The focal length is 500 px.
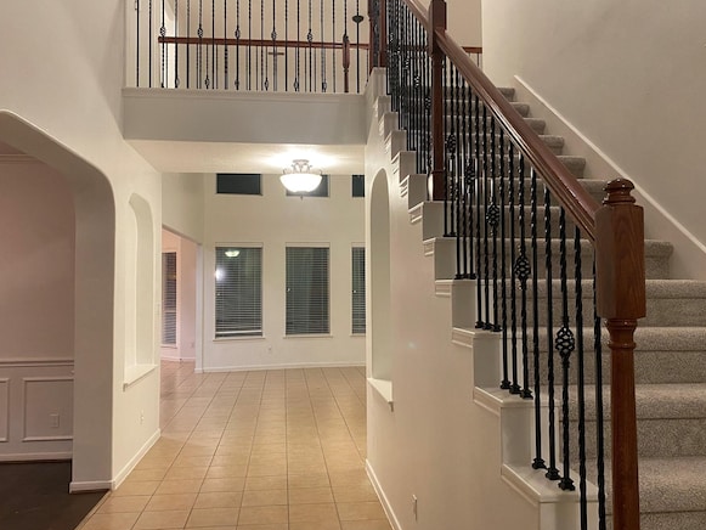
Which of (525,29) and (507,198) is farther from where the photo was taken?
(525,29)

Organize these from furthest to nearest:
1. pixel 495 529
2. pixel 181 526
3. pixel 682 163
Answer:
pixel 181 526 > pixel 682 163 > pixel 495 529

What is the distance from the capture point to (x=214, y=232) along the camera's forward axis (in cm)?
989

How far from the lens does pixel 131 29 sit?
15.4 feet

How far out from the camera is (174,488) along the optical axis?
3.96 meters

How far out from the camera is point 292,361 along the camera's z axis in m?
10.1

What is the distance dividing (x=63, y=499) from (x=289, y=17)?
24.1 ft

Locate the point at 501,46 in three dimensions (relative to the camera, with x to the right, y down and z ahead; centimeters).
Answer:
(138, -203, 465)

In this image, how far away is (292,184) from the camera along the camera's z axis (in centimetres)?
502

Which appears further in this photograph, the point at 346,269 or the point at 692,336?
the point at 346,269

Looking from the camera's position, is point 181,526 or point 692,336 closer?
point 692,336

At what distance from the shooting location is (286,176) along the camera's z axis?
4966 millimetres

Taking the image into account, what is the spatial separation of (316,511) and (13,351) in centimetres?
328

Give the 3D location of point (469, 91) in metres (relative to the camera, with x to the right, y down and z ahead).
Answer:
(0.50, -0.75, 2.15)

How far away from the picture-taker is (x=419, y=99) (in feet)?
9.58

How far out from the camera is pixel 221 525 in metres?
3.32

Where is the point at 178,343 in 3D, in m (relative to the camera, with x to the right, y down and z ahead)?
(-3.93, 1.76, 11.05)

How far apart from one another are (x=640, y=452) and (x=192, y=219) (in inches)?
320

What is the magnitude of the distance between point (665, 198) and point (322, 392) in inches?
234

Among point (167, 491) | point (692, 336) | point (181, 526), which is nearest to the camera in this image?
point (692, 336)

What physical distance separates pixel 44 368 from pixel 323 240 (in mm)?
6393

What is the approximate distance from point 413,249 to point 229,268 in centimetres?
788

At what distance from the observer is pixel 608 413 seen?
1.73 m
